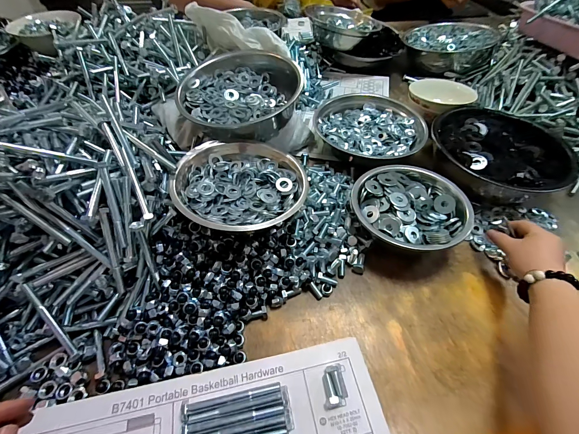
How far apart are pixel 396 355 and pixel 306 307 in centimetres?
12.7

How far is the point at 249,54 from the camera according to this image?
0.528 m

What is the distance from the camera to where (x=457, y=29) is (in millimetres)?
846

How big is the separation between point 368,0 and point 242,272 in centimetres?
144.3

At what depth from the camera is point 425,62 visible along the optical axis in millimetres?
792

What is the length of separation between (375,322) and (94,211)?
37.9 centimetres

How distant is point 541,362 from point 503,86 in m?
0.689

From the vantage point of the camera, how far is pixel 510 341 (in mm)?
364

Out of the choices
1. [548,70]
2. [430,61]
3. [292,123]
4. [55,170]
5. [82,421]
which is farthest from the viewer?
[430,61]

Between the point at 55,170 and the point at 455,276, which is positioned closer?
the point at 55,170

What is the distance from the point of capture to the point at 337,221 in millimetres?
445

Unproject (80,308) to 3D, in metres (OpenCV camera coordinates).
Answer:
(-0.269, 0.117, 0.357)

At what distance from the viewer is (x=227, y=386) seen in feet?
1.040

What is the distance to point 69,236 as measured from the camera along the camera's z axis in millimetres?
332

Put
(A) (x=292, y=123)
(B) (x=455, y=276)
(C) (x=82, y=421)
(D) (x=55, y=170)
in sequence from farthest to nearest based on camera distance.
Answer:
(A) (x=292, y=123) → (B) (x=455, y=276) → (D) (x=55, y=170) → (C) (x=82, y=421)

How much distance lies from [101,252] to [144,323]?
0.103 meters

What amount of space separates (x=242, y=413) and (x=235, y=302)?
119mm

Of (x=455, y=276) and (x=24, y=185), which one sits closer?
(x=24, y=185)

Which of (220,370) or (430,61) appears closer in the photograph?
(220,370)

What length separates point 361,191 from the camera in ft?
1.477

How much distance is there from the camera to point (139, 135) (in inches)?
15.91

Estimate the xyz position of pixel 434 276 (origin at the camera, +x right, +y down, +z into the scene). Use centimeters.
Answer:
(22.0, 9.1, 42.3)

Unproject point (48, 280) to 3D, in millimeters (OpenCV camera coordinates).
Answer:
(-293, 78, 338)
